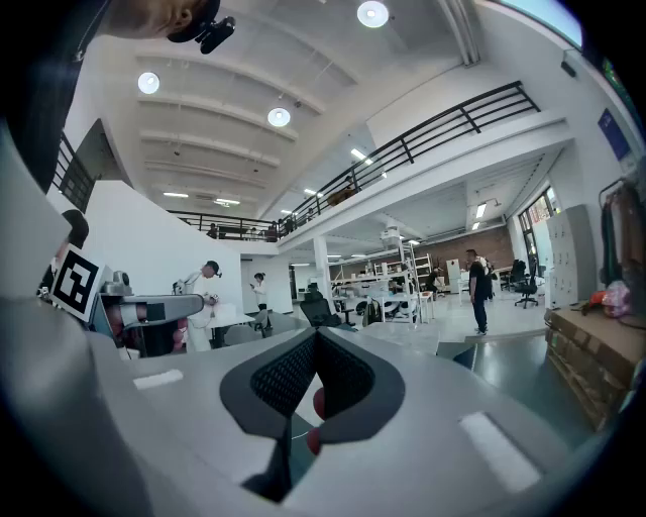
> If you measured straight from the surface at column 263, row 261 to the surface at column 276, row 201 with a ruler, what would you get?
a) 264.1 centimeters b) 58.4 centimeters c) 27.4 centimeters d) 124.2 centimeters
a
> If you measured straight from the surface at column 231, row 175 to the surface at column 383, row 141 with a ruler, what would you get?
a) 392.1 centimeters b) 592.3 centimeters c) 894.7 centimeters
b
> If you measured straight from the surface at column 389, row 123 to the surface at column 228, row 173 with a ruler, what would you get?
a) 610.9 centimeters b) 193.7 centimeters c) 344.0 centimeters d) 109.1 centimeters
a
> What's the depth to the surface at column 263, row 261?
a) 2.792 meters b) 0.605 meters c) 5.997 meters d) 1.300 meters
c
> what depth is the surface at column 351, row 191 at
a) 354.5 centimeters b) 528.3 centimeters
a
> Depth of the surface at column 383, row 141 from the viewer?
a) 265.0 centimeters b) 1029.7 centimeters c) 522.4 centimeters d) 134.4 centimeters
a
